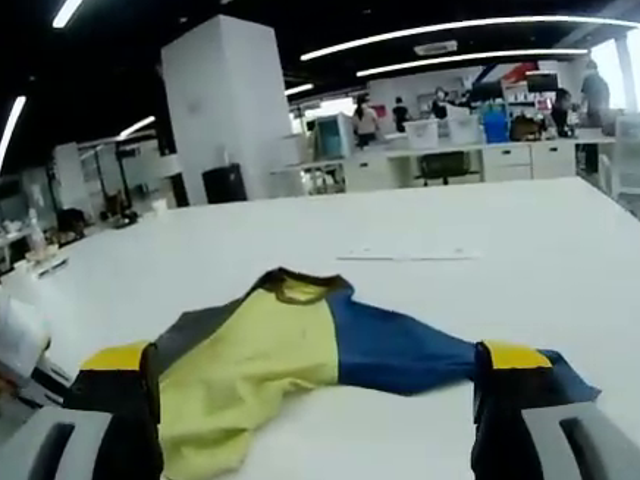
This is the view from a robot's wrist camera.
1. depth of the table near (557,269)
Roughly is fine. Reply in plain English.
Maybe 0.41 m.
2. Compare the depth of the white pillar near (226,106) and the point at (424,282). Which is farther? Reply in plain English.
I'd go with the white pillar near (226,106).
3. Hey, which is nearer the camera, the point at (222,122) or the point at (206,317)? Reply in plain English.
Looks like the point at (206,317).
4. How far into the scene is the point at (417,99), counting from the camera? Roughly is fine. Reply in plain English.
About 6.08 m from the camera.
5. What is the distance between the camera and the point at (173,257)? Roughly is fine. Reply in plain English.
Its depth is about 0.87 m.
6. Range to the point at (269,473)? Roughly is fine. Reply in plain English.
Approximately 0.22 m.
